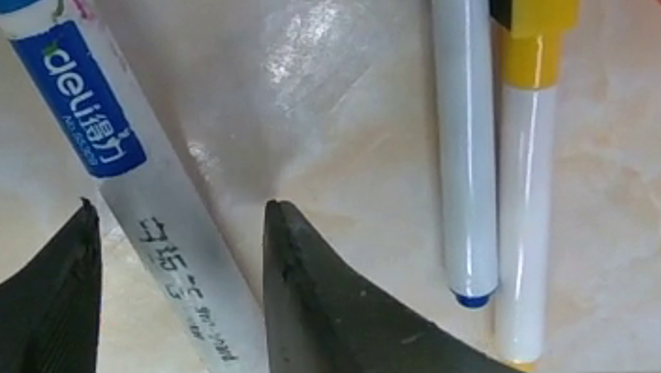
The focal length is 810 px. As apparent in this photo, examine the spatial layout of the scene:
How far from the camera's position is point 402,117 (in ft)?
0.51

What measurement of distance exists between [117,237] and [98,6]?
0.05 meters

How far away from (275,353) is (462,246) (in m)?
0.06

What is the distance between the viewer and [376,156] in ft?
0.52

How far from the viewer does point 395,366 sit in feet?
0.26

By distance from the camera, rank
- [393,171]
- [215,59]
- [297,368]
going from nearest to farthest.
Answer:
[297,368]
[215,59]
[393,171]

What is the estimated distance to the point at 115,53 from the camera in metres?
0.12

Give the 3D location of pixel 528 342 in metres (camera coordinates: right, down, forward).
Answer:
(0.041, 0.032, 0.184)

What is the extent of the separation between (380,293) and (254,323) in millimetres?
58

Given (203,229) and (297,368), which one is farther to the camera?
(203,229)

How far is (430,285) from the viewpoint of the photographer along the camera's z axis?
18.1cm

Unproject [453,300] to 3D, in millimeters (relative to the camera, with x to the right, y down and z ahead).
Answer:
(25, 24, 184)

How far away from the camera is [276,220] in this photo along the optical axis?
13.7 centimetres

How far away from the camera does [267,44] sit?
141 mm

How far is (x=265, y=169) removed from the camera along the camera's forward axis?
15.5cm

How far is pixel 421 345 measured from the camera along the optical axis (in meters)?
0.09

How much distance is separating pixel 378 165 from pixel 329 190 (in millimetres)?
10

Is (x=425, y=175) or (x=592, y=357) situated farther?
(x=592, y=357)

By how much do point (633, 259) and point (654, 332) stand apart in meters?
0.02

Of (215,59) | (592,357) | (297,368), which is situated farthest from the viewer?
(592,357)

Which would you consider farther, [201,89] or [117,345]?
[117,345]

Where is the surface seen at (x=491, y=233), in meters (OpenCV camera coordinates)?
(0.030, 0.009, 0.165)

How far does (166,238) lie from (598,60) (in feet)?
0.28
